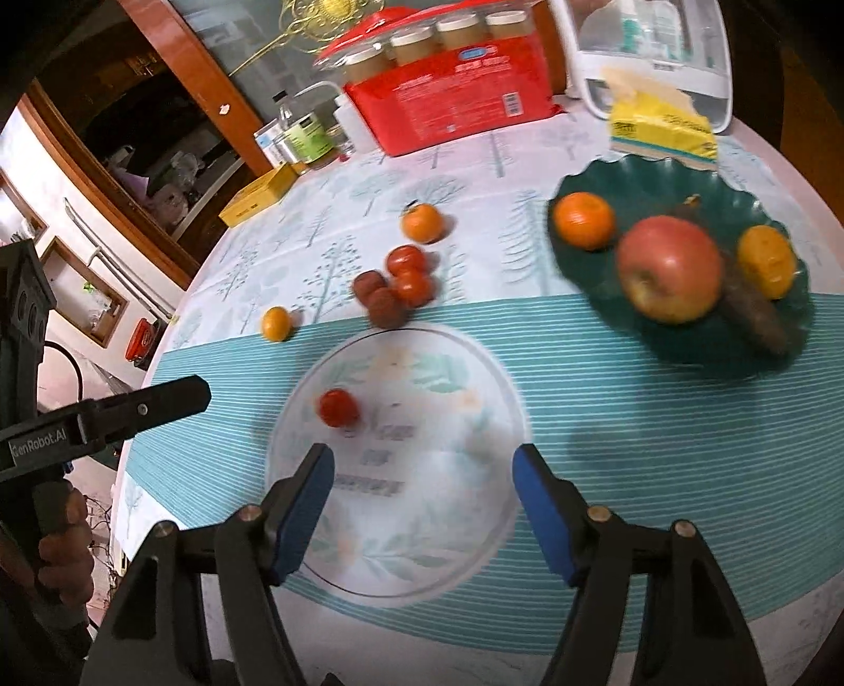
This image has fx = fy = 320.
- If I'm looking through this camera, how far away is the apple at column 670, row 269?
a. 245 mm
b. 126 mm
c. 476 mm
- b
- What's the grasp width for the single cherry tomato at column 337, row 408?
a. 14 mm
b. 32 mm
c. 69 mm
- b
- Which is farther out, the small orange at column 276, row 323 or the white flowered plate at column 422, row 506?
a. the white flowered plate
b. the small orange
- b
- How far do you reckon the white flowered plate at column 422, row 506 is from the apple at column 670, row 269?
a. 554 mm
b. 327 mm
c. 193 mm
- c
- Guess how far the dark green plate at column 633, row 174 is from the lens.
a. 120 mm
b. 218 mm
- b
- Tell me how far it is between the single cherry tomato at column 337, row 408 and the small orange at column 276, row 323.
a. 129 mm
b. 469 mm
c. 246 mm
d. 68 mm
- a
